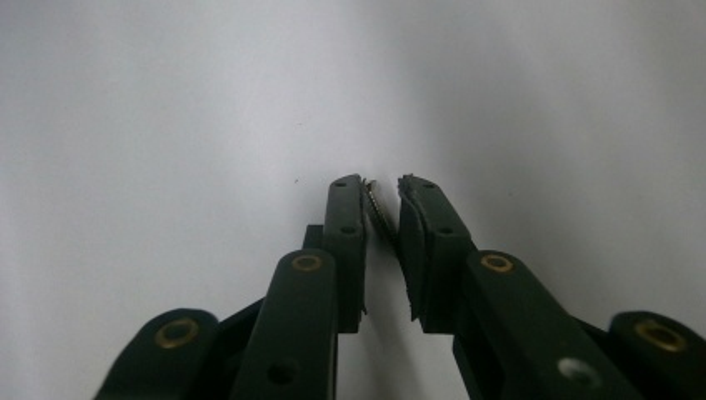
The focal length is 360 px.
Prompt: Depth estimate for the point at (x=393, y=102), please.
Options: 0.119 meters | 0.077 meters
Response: 0.119 meters

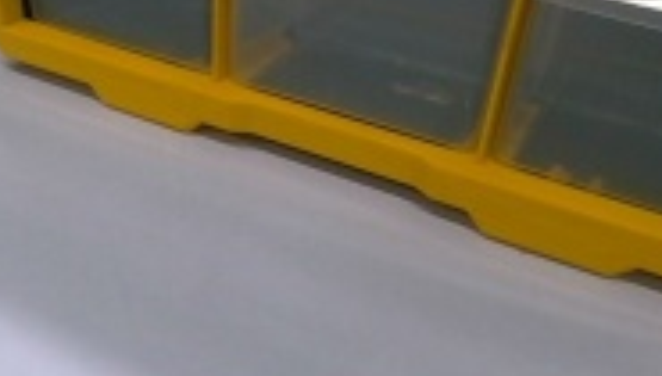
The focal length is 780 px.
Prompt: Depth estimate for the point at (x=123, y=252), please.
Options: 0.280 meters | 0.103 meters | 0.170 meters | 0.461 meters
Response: 0.280 meters

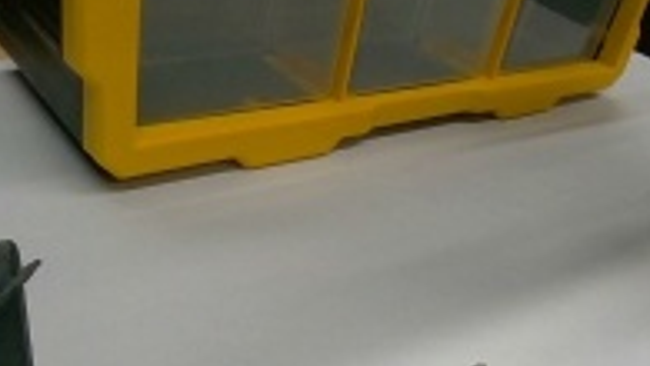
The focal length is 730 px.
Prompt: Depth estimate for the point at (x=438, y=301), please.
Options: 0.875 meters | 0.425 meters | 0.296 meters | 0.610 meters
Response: 0.296 meters

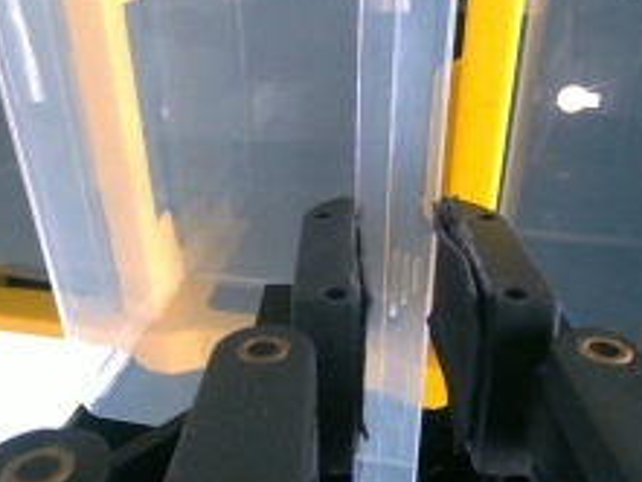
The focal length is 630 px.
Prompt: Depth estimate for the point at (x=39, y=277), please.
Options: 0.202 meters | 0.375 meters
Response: 0.202 meters

